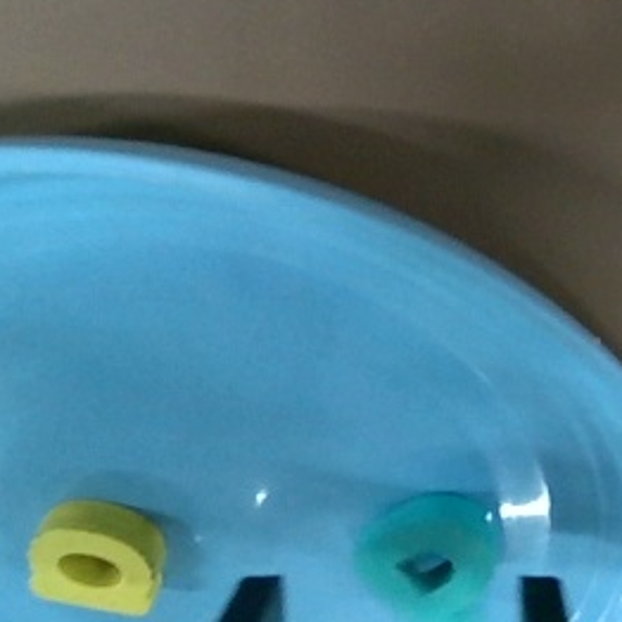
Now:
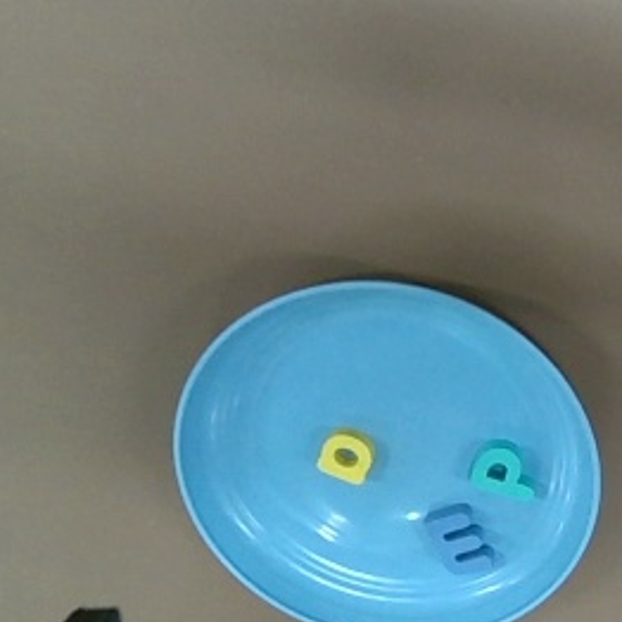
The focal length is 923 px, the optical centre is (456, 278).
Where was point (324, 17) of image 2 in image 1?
out of view
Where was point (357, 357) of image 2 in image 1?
[36, 348]
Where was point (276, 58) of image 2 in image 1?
out of view
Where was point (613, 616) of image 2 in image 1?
out of view
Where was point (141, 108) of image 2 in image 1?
out of view
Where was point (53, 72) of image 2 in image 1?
out of view
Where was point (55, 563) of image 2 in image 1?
out of view
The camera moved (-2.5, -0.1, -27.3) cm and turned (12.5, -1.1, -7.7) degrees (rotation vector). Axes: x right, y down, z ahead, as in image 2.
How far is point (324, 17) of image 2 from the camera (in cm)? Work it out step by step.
Same point in image 1: out of view, so can't triangulate
Depth by eye ~ 36.8 cm
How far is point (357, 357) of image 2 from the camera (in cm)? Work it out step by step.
Same point in image 1: (36, 348)
Lens distortion: small
With the camera's turn undone = (36, 348) rotated by (-12.5, 1.1, 7.7) degrees = (24, 497)
Shift in x = 24 - 357 = -333 px
Pixels from centre = 24 - 456 = -432 px
Depth = (focal length * move right - pixels from centre * move ahead) / shift = (923 * (-2.5) - (-432) * (-27.3)) / (-333) = (-2307.5 - 11793.6) / (-333) = -14101.1 / (-333) = 42.3 cm
